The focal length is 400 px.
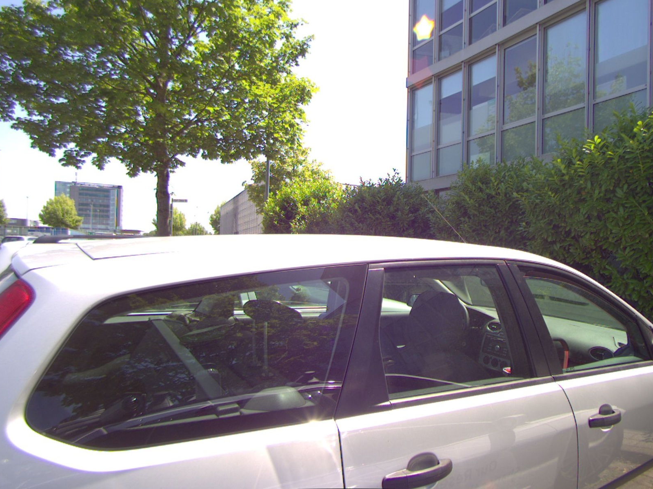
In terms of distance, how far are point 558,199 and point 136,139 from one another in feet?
26.6

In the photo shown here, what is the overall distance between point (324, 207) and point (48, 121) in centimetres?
683

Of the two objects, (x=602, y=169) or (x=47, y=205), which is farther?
(x=47, y=205)

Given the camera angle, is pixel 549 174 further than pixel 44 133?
No

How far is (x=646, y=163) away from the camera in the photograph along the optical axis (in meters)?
4.46

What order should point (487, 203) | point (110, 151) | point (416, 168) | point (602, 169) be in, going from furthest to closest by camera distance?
1. point (416, 168)
2. point (110, 151)
3. point (487, 203)
4. point (602, 169)

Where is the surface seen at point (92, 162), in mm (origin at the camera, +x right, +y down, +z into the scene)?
(-5880, -1990, 10517)

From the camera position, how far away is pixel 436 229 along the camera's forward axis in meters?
8.02

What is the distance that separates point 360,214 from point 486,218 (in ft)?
9.88

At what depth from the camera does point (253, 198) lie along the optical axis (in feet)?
67.4

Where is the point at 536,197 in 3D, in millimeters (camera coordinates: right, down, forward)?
(2921, -625, 5406)

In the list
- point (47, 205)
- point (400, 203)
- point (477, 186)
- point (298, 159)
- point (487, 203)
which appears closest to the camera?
point (487, 203)

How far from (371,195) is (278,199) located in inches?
191

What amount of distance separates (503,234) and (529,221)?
1.11 meters

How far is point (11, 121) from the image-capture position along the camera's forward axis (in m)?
9.00

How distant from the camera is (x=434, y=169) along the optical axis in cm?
1288

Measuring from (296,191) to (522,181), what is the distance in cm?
838

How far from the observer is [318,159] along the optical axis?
20125 millimetres

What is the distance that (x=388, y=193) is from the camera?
30.0ft

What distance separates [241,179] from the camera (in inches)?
786

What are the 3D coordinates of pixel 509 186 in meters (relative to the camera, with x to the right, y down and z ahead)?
(3.16, -0.97, 6.74)

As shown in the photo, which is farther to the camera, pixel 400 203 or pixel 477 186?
pixel 400 203

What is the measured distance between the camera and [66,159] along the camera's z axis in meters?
10.3
